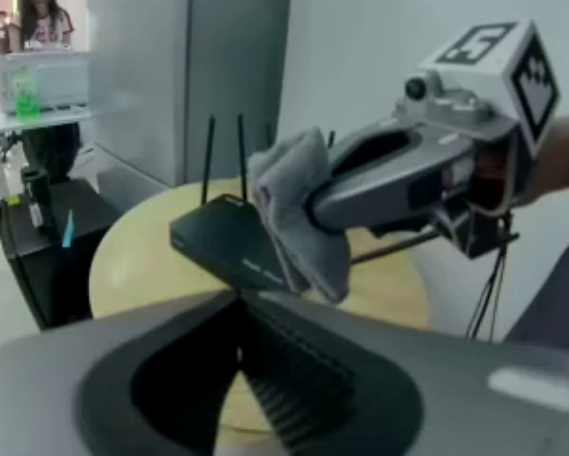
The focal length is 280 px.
What's the camera depth reading for the cloth at pixel column 291, row 211?
=> The camera is 14.7 cm from the cloth at pixel column 291, row 211.
distance from camera to the point at column 363, row 143?
=> The point at column 363, row 143 sits about 19.6 cm away.
Need to know the nearer one: the point at column 403, row 31 or the point at column 158, row 103.
=> Pretty sure it's the point at column 403, row 31.
